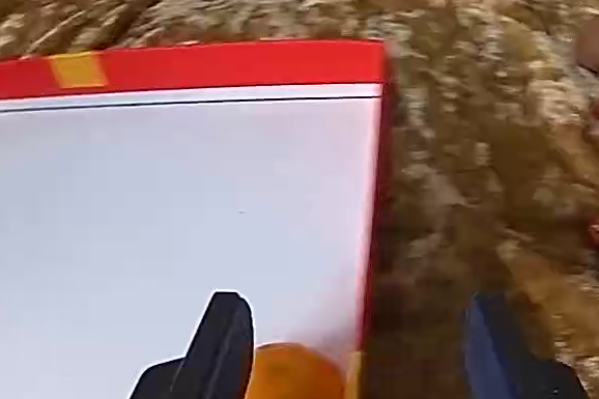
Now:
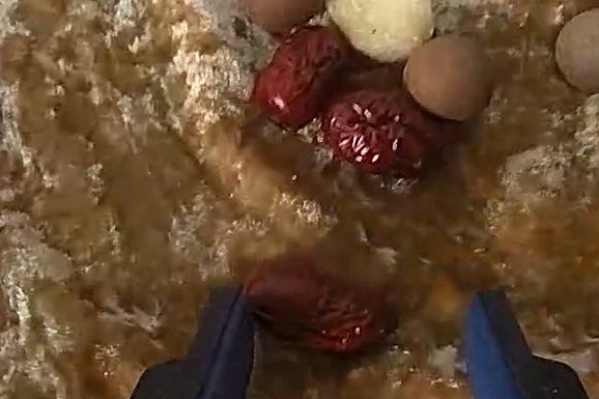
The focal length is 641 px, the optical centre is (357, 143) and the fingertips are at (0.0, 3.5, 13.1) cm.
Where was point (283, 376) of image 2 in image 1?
out of view
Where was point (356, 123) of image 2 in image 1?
out of view
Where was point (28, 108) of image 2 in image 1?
[428, 104]
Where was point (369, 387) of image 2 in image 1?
out of view
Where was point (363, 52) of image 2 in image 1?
out of view
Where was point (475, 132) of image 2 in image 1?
out of view
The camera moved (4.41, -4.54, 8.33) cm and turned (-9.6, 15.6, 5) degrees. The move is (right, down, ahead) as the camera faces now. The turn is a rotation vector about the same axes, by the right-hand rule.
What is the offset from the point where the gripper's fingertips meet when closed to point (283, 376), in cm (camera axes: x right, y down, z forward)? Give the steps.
Same point in image 1: out of view, so can't triangulate
Depth by eye ~ 12.7 cm
Right of the camera ~ -1.6 cm
Down from the camera ~ 4.9 cm
From the fingertips = (right, down, depth) - fingertips = (-1.6, 4.9, 12.7) - (0.0, 3.5, 13.1) = (-1.6, 1.4, -0.4) cm
Would the fingertips close on that exact spot? maybe
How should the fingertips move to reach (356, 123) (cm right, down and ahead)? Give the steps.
Same point in image 1: out of view, so can't triangulate
Depth by eye ~ 14.9 cm
Right of the camera = (x - centre x) * depth / focal length = (356 - 357) * 14.9 / 641 = 0.0 cm
Down from the camera = (y - centre y) * depth / focal length = (123 - 143) * 14.9 / 641 = -0.5 cm
From the fingertips = (right, down, depth) - fingertips = (0.0, -0.5, 14.9) - (0.0, 3.5, 13.1) = (0.0, -4.0, 1.8) cm
Would the fingertips close on that exact spot? no
